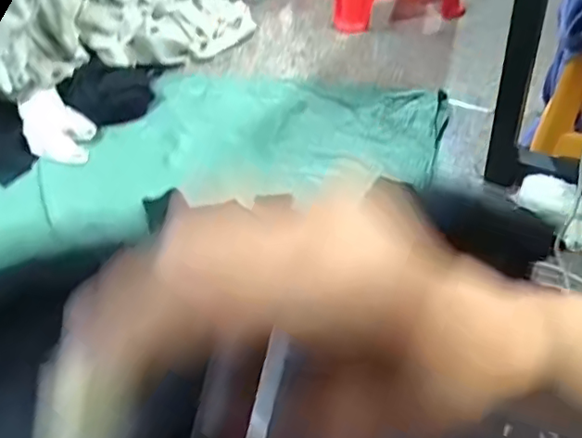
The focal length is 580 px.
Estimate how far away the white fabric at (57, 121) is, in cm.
147.7
